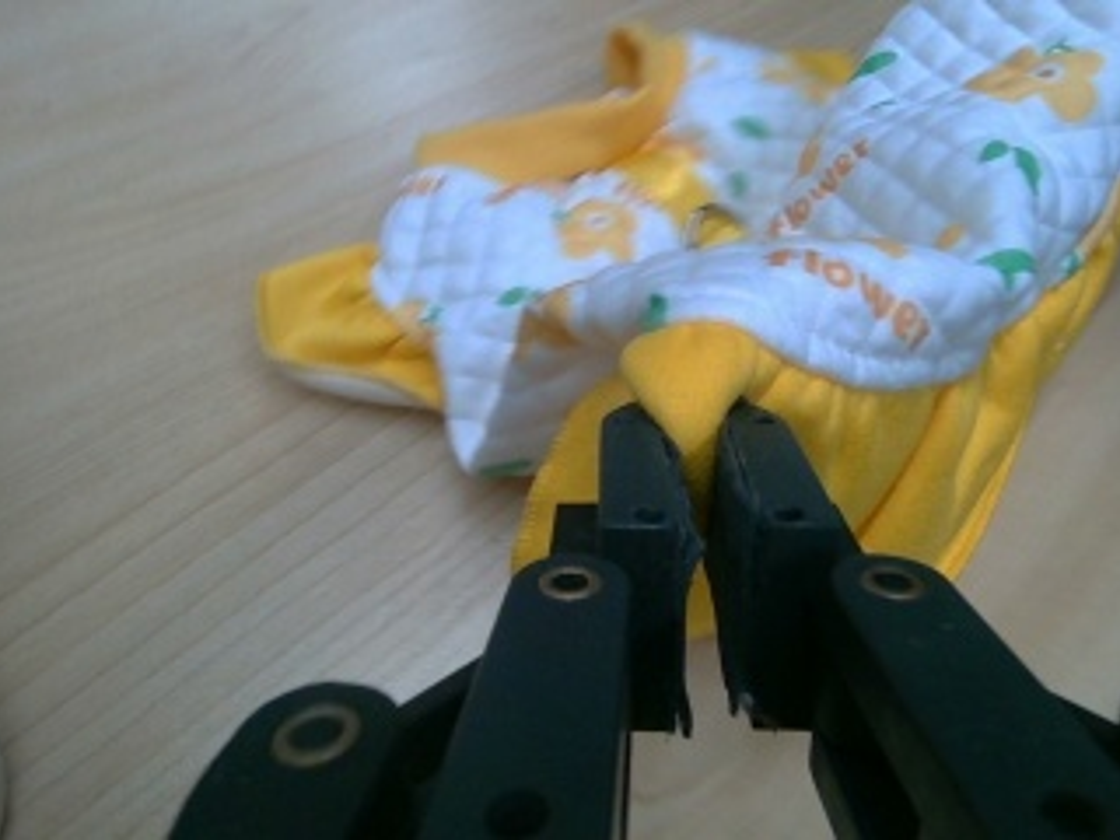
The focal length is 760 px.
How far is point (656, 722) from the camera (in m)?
0.08
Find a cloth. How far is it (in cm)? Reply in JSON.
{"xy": [932, 229], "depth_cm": 15.7}
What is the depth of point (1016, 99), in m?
0.17
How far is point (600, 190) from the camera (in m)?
0.23
